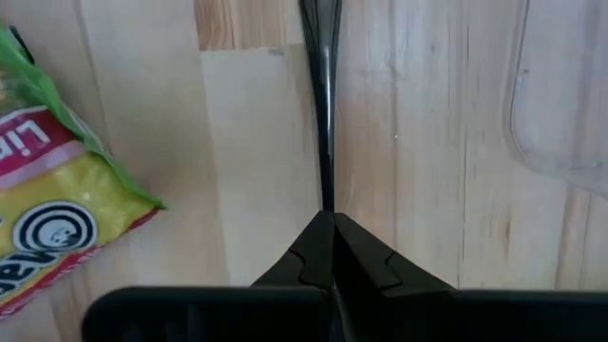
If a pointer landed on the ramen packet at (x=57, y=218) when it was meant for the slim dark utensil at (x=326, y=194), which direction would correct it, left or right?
right
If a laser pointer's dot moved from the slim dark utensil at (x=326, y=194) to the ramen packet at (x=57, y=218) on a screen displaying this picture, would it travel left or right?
left
